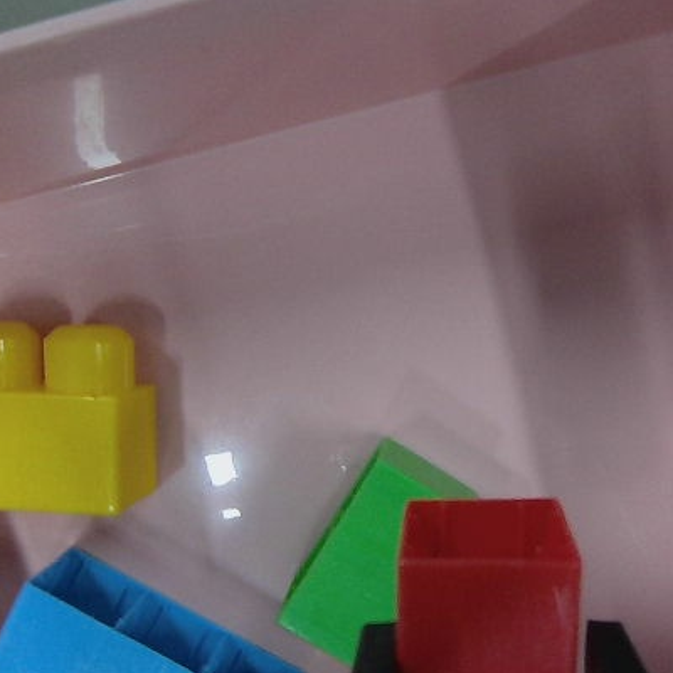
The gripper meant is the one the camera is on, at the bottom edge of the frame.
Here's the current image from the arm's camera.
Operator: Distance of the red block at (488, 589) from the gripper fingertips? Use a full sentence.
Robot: Distance from the claw tips to the red block at (488, 589) is estimated at 1.5 inches.
